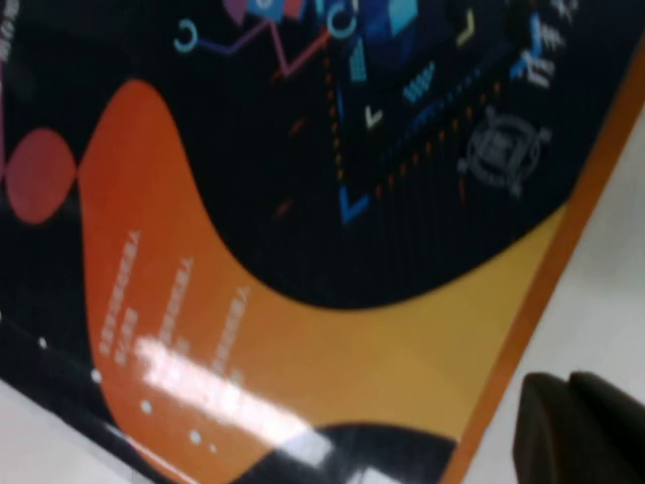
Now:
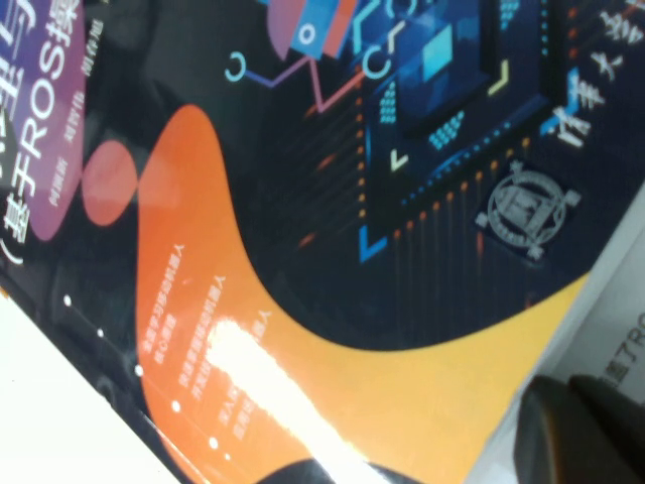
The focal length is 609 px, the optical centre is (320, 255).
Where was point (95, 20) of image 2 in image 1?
out of view
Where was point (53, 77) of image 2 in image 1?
out of view
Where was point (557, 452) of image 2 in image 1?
on the gripper
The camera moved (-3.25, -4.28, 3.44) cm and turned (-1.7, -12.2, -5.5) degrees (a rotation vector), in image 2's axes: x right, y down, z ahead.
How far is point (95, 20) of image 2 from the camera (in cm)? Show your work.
Same point in image 1: out of view, so can't triangulate
Estimated depth ≈ 14.6 cm
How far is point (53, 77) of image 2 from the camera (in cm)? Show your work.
Same point in image 1: out of view, so can't triangulate
Estimated depth ≈ 15.5 cm
